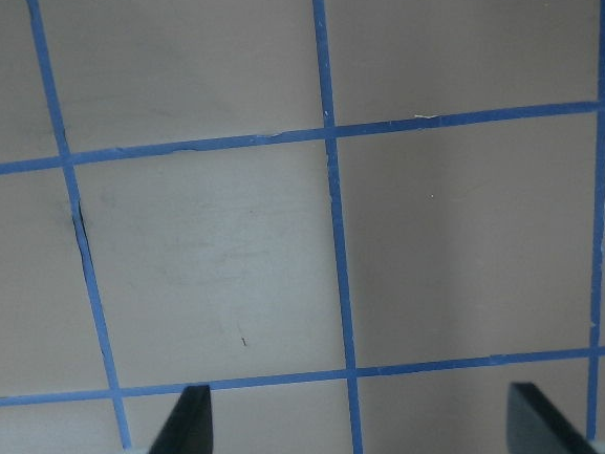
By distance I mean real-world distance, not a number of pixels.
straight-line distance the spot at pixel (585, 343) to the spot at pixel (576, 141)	19.9 centimetres
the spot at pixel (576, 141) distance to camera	42.1 centimetres
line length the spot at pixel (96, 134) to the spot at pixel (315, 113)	19.6 centimetres
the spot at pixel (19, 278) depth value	47.6 centimetres
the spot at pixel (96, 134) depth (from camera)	43.9 centimetres
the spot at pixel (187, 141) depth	43.6 centimetres
